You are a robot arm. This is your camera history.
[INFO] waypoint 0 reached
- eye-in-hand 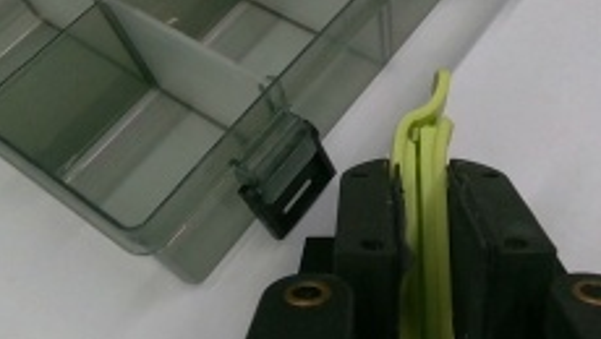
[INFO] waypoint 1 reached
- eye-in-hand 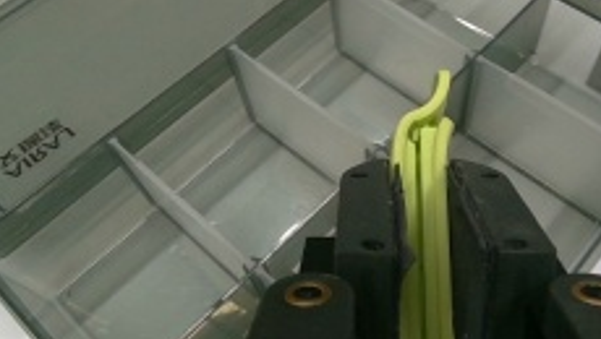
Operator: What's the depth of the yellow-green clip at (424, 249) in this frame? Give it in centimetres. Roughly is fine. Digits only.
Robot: 9
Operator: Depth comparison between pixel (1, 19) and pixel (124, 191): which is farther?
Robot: pixel (1, 19)
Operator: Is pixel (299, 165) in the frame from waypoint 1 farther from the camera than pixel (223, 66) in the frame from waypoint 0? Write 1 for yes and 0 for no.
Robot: 1
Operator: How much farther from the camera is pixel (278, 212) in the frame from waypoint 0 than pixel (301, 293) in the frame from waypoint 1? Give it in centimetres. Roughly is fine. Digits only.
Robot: 9
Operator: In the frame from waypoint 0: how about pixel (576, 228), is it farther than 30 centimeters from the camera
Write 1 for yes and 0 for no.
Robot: 0
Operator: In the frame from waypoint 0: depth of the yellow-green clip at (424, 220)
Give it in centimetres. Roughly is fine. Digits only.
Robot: 9
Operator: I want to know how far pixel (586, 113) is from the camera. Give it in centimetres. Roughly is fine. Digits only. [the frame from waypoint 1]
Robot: 21
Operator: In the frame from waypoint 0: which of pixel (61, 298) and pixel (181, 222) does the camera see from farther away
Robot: pixel (61, 298)
